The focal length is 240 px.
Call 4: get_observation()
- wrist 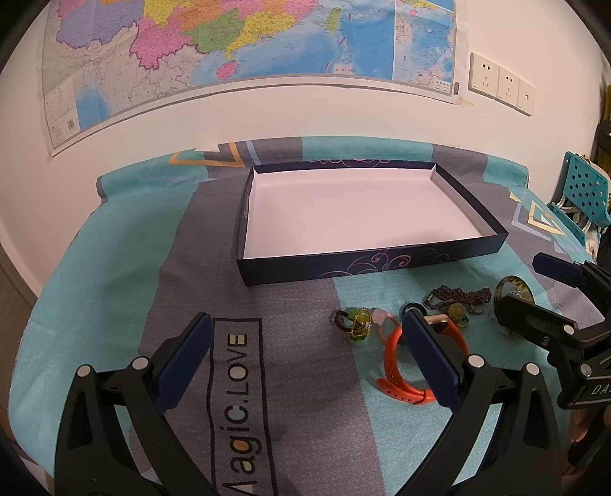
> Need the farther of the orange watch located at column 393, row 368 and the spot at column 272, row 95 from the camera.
The spot at column 272, row 95.
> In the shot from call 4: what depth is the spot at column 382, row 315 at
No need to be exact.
~7 inches.
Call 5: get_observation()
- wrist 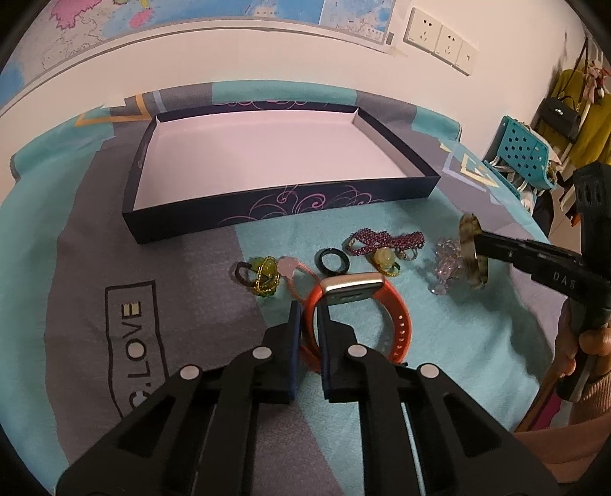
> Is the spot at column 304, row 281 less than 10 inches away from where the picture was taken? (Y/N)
Y.
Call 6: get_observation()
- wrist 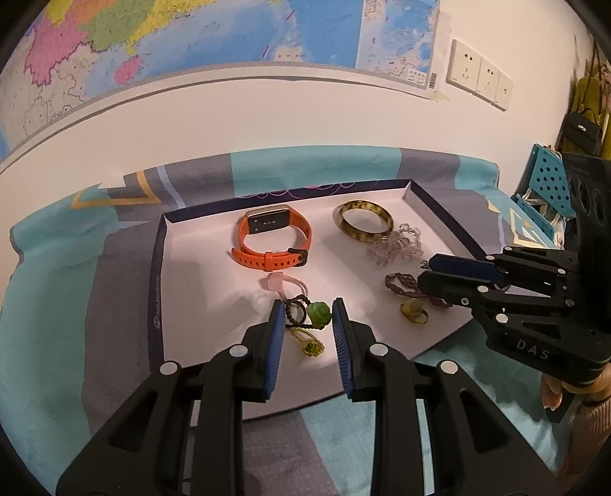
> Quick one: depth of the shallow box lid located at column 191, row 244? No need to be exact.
~8 inches.
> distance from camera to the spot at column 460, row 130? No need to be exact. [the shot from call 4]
~15 inches.
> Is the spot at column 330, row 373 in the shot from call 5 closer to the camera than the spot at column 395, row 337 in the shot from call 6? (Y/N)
Y.
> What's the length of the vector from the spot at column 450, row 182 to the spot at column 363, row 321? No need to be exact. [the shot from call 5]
~11 inches.
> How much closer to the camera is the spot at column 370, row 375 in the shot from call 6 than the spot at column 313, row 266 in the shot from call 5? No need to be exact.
4 inches.
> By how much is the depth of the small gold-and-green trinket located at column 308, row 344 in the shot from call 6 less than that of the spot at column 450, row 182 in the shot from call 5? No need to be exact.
5 inches.
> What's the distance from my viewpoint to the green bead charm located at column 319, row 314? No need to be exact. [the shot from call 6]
~5 inches.
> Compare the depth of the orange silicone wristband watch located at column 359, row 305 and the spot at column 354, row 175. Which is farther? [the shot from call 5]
The spot at column 354, row 175.
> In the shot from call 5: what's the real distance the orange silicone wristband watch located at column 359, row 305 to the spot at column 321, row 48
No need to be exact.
~16 inches.
